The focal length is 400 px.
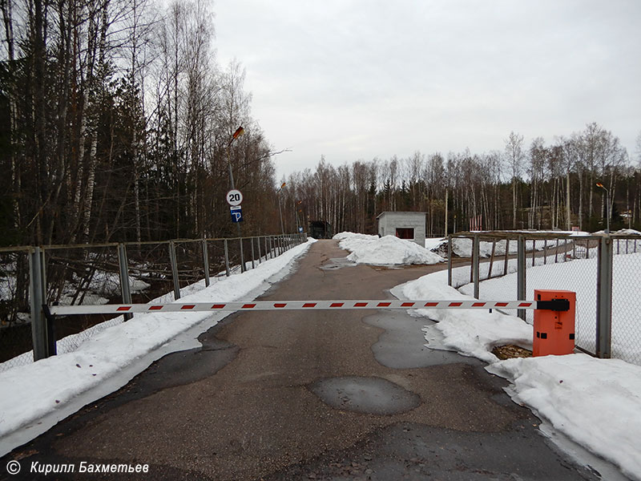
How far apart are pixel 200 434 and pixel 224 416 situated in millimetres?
339

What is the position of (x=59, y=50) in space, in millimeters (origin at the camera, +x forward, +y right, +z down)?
(10320, -6667, -4844)

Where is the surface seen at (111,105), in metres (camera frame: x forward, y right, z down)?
(14.60, -7.55, -4.88)

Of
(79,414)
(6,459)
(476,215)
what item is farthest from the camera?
(476,215)

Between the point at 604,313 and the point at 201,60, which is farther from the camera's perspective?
the point at 201,60

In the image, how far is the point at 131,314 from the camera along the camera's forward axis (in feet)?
23.6

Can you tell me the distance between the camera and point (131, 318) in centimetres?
709

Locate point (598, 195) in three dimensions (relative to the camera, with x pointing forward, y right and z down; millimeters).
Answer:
(60719, 41877, -6809)

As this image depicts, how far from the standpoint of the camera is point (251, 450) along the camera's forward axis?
2900mm

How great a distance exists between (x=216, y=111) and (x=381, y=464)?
2355 centimetres

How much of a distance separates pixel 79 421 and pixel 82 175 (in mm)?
9461

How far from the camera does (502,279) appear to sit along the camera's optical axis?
937 centimetres

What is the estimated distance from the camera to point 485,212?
219 feet

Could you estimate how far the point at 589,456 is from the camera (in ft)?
9.18

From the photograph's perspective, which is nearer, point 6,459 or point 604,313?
point 6,459

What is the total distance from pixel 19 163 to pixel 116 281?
14.5 feet

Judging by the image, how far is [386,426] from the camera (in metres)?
3.27

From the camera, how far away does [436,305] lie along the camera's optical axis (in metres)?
4.79

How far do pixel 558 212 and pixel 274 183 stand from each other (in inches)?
1696

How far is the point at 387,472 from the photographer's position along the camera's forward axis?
8.61 ft

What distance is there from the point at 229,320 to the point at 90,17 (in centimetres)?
902

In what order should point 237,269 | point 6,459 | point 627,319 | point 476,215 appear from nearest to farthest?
point 6,459 → point 627,319 → point 237,269 → point 476,215

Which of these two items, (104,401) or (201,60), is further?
(201,60)
